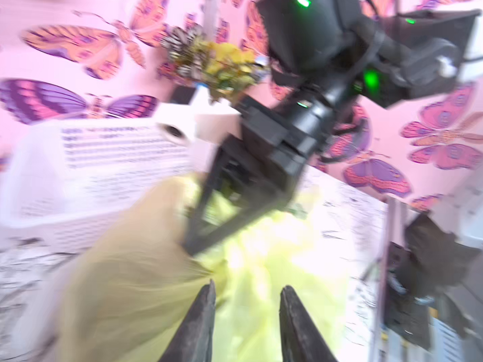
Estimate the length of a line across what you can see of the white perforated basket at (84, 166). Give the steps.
Physical size ≈ 31.5 cm
Opposite edges: (6, 228), (150, 118)
Size in the image = √((150 - 6)² + (228 - 118)²) = 181 px
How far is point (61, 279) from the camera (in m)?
0.320
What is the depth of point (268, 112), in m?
0.152
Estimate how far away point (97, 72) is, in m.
0.566
